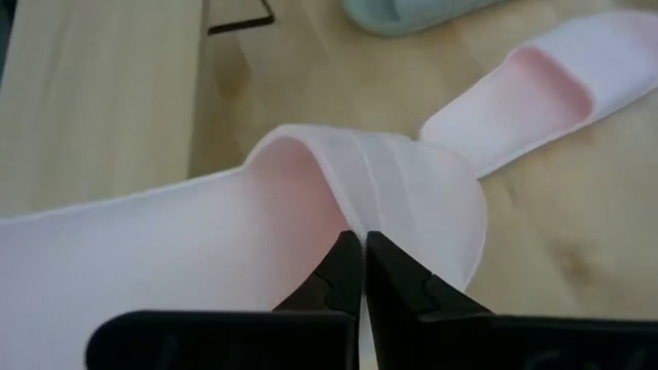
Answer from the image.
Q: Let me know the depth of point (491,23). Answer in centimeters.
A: 36 cm
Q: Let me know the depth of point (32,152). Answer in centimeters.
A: 27 cm
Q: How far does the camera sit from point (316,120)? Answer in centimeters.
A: 38 cm
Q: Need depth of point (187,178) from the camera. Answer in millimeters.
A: 235 mm
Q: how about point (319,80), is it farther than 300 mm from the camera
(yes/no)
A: yes
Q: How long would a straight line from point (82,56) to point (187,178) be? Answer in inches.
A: 6 in
